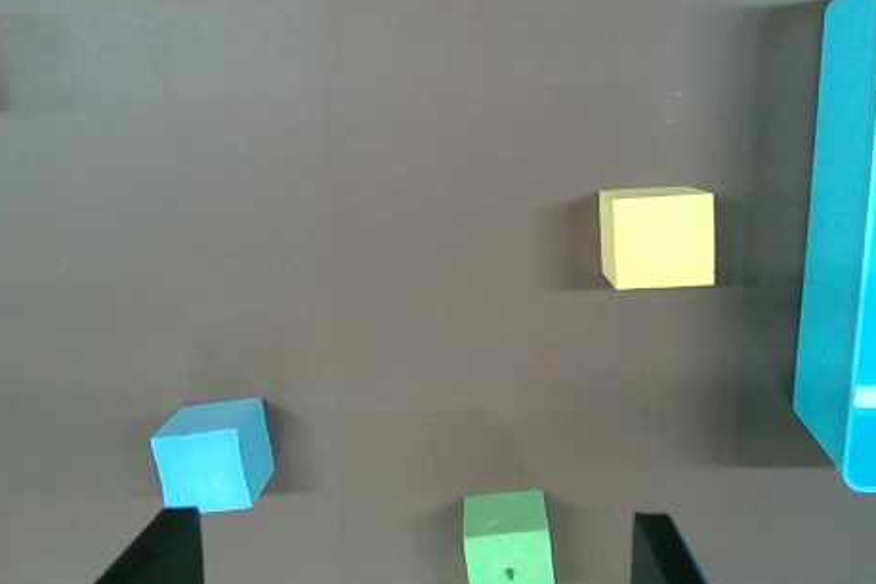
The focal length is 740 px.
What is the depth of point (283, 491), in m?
0.568
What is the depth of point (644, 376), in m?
0.546
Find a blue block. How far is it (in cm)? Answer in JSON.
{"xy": [214, 462], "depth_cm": 49.9}
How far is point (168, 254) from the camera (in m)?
0.536
